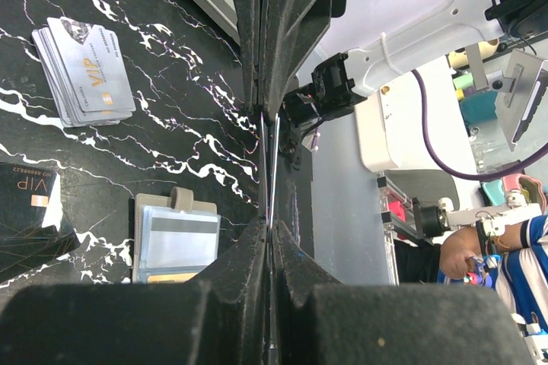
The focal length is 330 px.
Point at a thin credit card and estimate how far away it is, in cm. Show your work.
Pixel: (84, 45)
Endpoints: (78, 22), (102, 110)
Size in the image = √((102 - 78)² + (110 - 22)²) = 91 px
Real size ≈ 8.6 cm
Distance = focal length × real size / size in the image = 330 × 8.6 / 91 = 31.2 cm
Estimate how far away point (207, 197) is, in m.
0.404
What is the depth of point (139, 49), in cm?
37.1
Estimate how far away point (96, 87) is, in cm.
30.3
